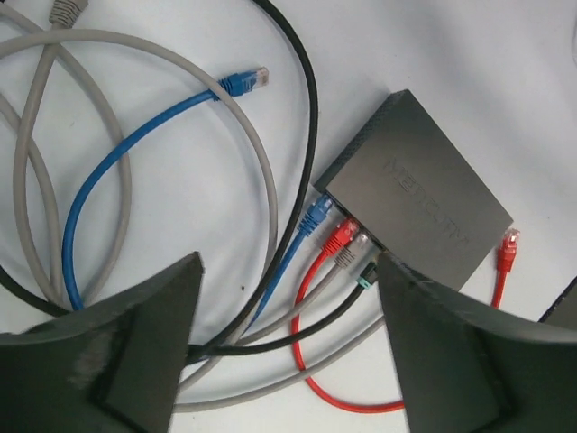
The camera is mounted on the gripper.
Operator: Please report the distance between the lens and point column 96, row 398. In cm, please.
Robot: roughly 7.0 cm
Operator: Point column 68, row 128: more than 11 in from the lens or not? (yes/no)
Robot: no
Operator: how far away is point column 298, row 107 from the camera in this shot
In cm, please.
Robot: roughly 26.4 cm
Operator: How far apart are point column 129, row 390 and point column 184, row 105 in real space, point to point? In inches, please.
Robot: roughly 7.5 in
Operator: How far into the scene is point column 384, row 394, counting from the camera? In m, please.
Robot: roughly 0.333 m
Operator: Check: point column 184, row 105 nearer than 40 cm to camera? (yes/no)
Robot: yes
